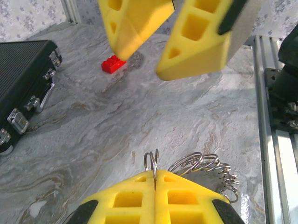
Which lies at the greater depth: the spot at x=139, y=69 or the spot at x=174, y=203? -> The spot at x=139, y=69
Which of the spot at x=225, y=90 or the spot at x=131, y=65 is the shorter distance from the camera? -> The spot at x=225, y=90
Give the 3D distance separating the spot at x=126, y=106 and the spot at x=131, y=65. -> 15.9 cm
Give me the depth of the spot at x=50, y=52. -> 42.6 cm
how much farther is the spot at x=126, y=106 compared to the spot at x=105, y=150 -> 7.2 cm
